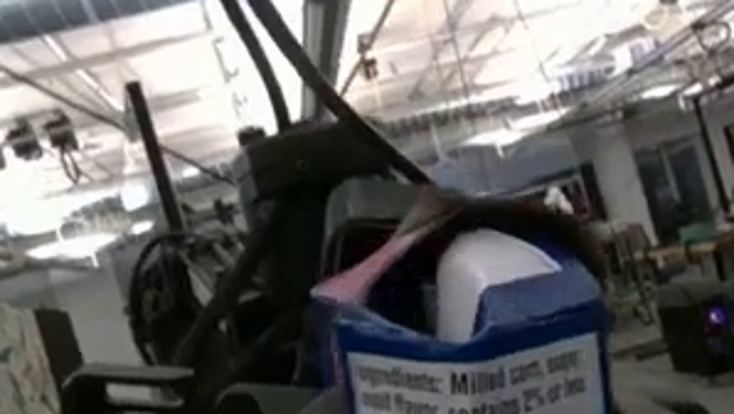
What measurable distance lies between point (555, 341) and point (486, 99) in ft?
18.18

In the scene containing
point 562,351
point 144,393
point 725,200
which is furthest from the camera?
point 725,200

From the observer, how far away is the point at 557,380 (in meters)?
0.09

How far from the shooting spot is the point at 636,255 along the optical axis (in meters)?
5.52

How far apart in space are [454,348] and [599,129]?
5.87 metres

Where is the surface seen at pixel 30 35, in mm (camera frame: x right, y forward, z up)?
(-1611, 3982, 813)

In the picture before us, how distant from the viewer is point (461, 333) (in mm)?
90

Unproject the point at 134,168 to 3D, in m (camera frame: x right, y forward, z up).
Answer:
(-1.595, 5.599, 0.251)

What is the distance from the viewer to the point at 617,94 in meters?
5.60

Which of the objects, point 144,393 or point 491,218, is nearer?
point 491,218

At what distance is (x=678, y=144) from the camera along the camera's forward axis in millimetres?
5483

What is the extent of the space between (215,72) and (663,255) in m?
3.25

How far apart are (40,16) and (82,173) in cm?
181.2

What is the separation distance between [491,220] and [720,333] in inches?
201.59

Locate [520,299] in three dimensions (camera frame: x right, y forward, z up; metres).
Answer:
(0.017, 0.086, -0.010)

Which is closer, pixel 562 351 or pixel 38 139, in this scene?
pixel 562 351

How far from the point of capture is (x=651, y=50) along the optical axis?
17.976 ft

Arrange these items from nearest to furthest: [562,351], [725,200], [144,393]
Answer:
[562,351]
[144,393]
[725,200]

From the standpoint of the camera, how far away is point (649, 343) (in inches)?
221.34

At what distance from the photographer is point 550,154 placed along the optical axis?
18.426 feet

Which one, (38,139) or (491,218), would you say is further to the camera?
(38,139)

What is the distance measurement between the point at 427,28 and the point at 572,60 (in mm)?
1035

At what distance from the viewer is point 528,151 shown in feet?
18.38
